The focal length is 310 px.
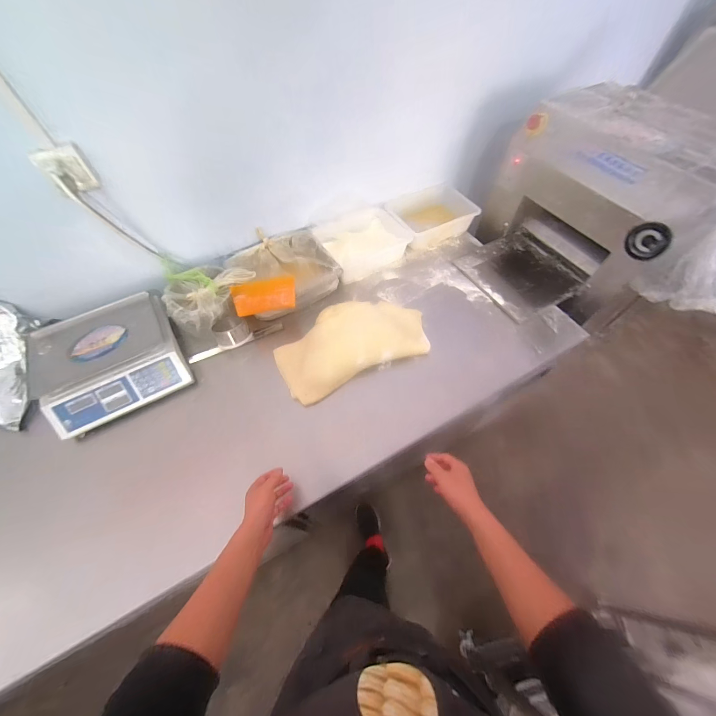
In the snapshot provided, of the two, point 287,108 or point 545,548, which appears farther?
point 545,548

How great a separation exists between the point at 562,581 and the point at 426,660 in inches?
54.74

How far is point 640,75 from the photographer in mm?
1413

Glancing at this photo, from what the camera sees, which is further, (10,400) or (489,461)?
(489,461)

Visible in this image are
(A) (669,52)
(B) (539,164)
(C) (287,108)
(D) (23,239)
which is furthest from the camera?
(A) (669,52)

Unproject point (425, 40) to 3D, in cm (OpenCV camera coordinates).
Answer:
(28.3, -134.2, 129.0)

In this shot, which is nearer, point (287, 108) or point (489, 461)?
point (287, 108)

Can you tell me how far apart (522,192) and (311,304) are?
2.843 feet

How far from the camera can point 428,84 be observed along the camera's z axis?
55.81 inches

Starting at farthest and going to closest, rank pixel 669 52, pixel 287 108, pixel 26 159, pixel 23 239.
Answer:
pixel 669 52, pixel 287 108, pixel 23 239, pixel 26 159

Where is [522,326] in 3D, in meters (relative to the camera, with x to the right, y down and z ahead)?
(0.549, -0.105, 1.021)

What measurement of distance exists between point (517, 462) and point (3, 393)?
199.9 centimetres

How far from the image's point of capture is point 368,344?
35.43 inches

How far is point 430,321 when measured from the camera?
109.2cm

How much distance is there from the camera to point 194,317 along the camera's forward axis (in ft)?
3.060

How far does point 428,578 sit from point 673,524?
136.2 centimetres

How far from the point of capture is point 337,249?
114.2 centimetres

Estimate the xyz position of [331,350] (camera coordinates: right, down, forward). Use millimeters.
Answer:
(-76, -22, 880)

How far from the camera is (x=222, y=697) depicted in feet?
3.890

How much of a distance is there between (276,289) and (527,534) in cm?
160.6

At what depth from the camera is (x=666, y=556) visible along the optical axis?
155.2 centimetres

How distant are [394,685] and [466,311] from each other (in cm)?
96.4

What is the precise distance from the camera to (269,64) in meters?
1.029
